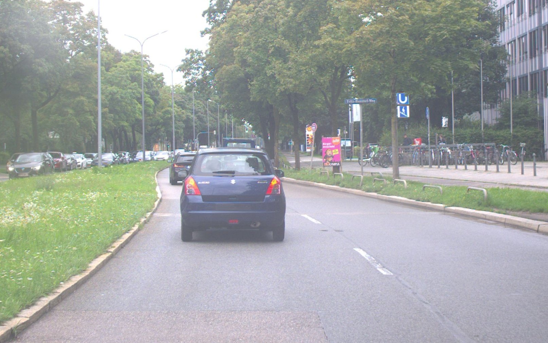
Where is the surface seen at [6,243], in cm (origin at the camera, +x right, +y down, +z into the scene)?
(-343, 92, 1488)

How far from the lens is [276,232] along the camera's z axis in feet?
59.5

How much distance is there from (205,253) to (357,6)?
23547 mm

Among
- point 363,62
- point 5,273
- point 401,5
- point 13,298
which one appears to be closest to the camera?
point 13,298

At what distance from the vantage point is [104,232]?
16.8 meters

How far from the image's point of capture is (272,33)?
2377 inches

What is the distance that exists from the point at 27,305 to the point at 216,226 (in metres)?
7.44

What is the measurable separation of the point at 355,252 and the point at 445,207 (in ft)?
37.9

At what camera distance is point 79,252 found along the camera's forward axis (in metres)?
14.3

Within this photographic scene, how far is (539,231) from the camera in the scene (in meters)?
21.0

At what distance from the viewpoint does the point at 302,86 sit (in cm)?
4856

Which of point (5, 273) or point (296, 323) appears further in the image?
point (5, 273)

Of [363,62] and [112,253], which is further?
[363,62]

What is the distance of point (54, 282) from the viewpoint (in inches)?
454

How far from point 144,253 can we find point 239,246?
1.65 meters

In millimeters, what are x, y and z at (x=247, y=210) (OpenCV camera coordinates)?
(-402, 581, 17493)

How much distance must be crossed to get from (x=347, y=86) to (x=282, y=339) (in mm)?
40733

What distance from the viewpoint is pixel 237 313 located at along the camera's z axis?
10906mm

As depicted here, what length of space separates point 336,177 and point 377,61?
414 inches

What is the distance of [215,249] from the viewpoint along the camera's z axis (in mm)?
17231

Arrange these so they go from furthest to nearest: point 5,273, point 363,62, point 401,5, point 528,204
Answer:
point 363,62 → point 401,5 → point 528,204 → point 5,273

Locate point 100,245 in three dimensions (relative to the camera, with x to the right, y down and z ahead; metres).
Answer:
(-2.32, 0.97, 15.48)

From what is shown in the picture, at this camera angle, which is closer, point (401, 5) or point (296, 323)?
point (296, 323)
